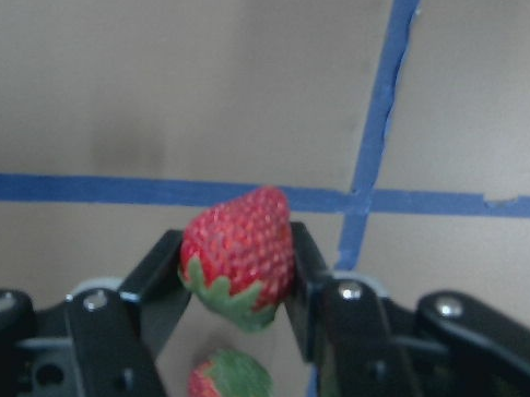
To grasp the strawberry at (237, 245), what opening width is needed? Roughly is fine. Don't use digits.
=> one inch
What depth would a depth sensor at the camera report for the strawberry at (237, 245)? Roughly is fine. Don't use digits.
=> five inches
